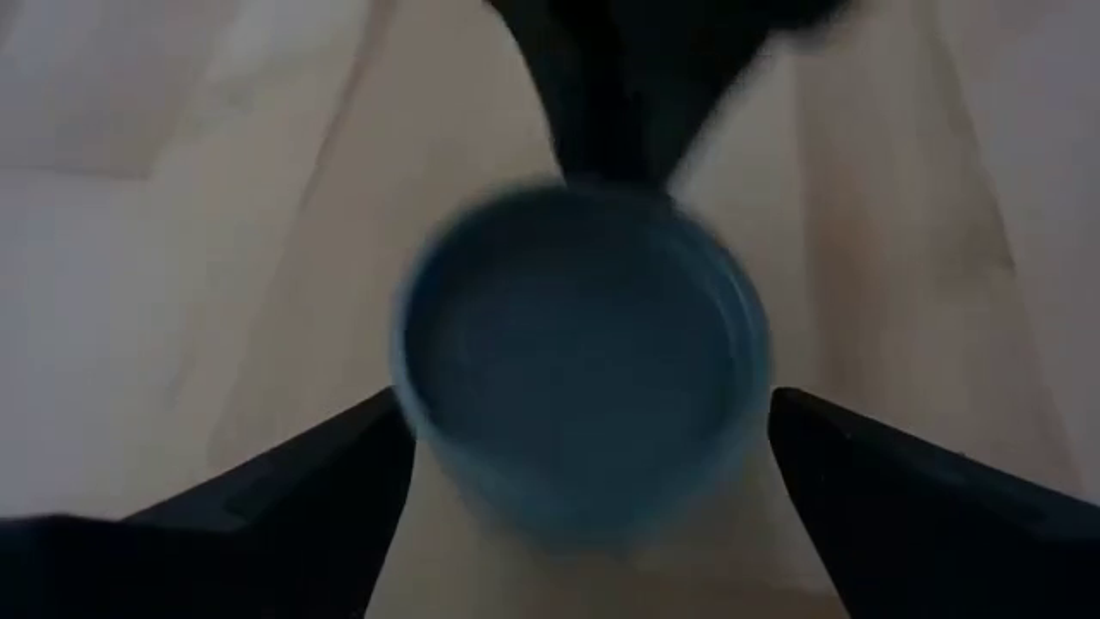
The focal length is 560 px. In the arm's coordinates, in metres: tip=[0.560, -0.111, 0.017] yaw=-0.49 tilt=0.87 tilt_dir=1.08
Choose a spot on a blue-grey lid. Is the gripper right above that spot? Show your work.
Blue-grey lid: pixel (585, 360)
Going straight down, the gripper lands at: (605, 412)
Error right in the picture ≈ -0.005 m
Error up in the picture ≈ 0.004 m
Picture right, in the arm's axes = (cos(yaw), sin(yaw)) = (cos(-0.49), sin(-0.49)) = (0.882, -0.471)
Picture up, in the arm's axes = (-sin(yaw), cos(yaw)) = (0.471, 0.882)
Move = error right * picture right + error up * picture up = -0.005 * (0.882, -0.471) + 0.004 * (0.471, 0.882) = (-0.003, 0.006) m
Target = tip + move = (0.560, -0.111) + (-0.003, 0.006) = (0.557, -0.105) m
Length of the move = sqrt((-0.003)^2 + 0.006^2) = 0.007 m
Lined up (within 0.02 m)? 0.007 < 0.02, so yes
